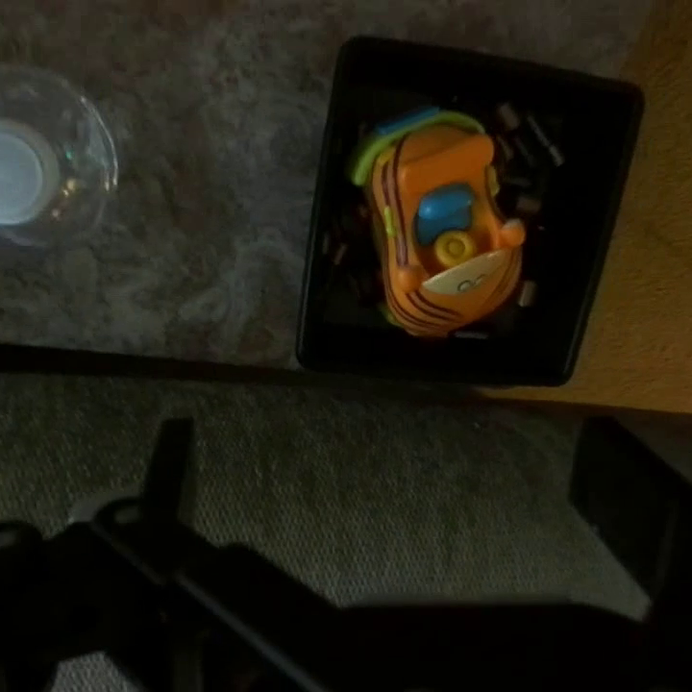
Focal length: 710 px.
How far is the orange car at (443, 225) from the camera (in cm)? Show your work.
Real span ≈ 11.4 cm
Edge pixels: (412, 114), (470, 323)
Span in the image = √((470 - 412)² + (323 - 114)²) = 217 px
Distance = focal length · real span / span in the image = 710 · 11.4 / 217 = 37.3 cm
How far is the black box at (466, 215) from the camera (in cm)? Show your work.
Real span ≈ 17.5 cm
Edge pixels: (438, 381), (494, 57)
Span in the image = √((494 - 438)² + (381 - 57)²) = 329 px
Distance = focal length · real span / span in the image = 710 · 17.5 / 329 = 37.8 cm
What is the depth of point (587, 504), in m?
0.15
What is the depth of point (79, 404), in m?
0.36
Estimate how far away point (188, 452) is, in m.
0.14
